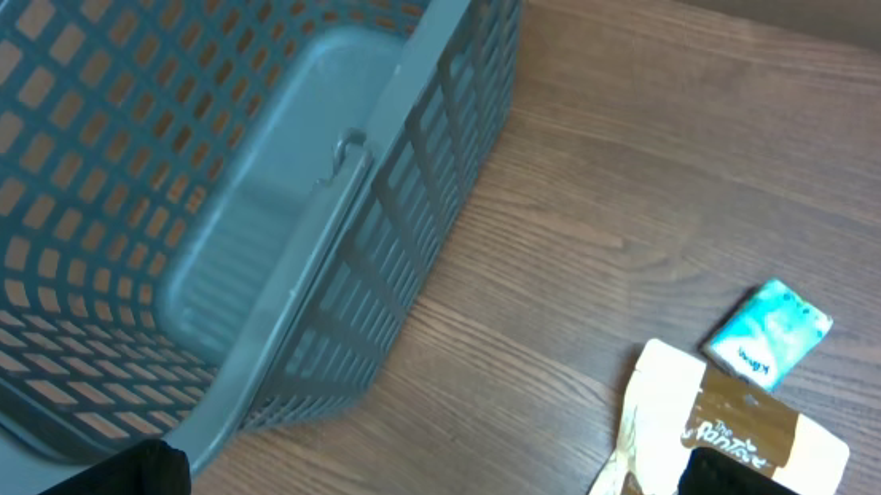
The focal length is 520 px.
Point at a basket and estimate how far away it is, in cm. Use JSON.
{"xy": [198, 159], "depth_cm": 46.8}
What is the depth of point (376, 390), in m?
0.451
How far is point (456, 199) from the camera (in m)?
0.412
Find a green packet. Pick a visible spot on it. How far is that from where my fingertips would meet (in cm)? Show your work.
Where the fingertips would meet: at (423, 470), depth ≈ 9.5 cm
Green packet: at (775, 328), depth ≈ 37.8 cm
Forward = object depth − fingertip depth = 37.8 − 9.5 = 28.3 cm
Right of the fingertips ≈ 25.6 cm
Down from the fingertips ≈ -0.4 cm
Distance = √(forward² + right² + down²) = √(28.3² + 25.6² + (-0.4)²) = 38.2 cm
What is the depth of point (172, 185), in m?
0.455
